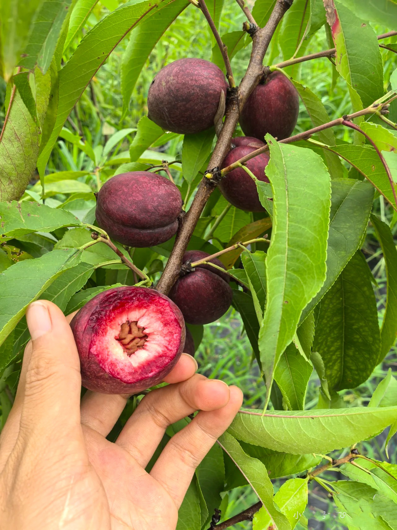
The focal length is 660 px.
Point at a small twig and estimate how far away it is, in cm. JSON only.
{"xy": [303, 137], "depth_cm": 35.4}
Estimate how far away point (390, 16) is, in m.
0.265
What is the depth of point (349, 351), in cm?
43.0
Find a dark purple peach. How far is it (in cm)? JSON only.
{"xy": [127, 339], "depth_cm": 32.5}
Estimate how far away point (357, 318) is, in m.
0.422
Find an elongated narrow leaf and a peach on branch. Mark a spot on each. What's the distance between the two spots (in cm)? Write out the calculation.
Elongated narrow leaf: pixel (293, 245), depth ≈ 27.8 cm
Peach on branch: pixel (139, 208), depth ≈ 36.3 cm
Offset across the image ≈ 7.7 cm
Depth offset = 36.3 - 27.8 = 8.5 cm
Distance = sqrt(offset across the image^2 + depth offset^2) = sqrt(7.7^2 + 8.5^2) = 11.5 cm
